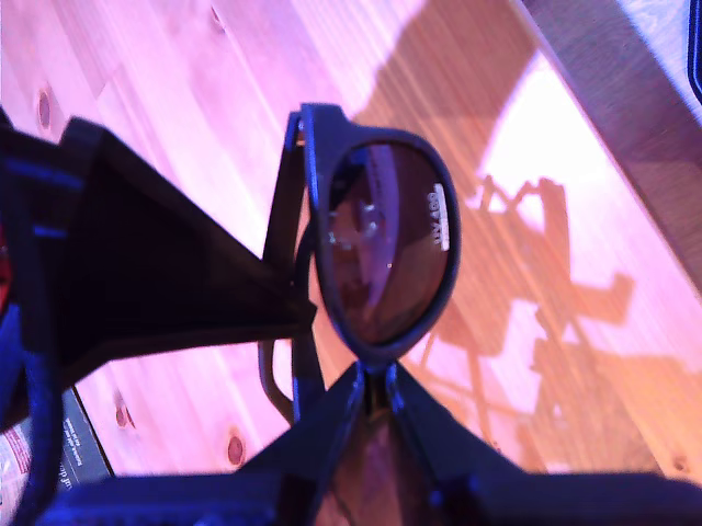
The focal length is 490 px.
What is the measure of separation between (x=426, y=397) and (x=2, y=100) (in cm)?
54.9

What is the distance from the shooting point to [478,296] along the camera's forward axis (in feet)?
0.750

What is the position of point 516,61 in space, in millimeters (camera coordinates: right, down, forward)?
(64, -84, 202)

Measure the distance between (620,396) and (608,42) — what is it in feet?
2.572

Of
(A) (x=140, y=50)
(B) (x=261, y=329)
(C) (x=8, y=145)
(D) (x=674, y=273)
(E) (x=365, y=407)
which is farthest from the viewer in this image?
(A) (x=140, y=50)

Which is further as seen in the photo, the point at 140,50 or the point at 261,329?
the point at 140,50

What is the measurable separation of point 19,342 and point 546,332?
7.43 inches

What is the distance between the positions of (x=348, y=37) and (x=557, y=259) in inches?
5.74

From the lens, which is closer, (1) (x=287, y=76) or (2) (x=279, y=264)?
(2) (x=279, y=264)

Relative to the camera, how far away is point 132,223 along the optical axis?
114mm

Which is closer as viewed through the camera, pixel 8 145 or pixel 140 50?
pixel 8 145

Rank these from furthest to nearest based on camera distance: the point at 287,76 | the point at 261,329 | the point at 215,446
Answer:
the point at 215,446 → the point at 287,76 → the point at 261,329

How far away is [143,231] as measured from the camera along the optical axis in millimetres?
117

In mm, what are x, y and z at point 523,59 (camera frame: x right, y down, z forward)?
(66, -84, 201)

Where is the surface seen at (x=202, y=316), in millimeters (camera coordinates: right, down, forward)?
(-41, 12, 131)

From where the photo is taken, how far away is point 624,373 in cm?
19.9

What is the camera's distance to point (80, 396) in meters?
0.488

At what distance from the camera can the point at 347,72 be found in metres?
0.249

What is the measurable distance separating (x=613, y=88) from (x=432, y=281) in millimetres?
831

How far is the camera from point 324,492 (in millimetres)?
80

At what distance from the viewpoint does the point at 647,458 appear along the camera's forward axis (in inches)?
7.85

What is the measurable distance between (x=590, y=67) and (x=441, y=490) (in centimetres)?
90.8

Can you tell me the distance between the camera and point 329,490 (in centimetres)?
8.4
